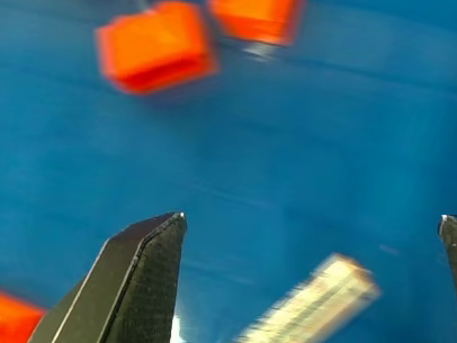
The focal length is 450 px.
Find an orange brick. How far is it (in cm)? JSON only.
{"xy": [154, 50], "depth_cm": 15.1}
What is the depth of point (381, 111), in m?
0.147
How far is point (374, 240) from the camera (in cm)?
13.8
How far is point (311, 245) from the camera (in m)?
0.142
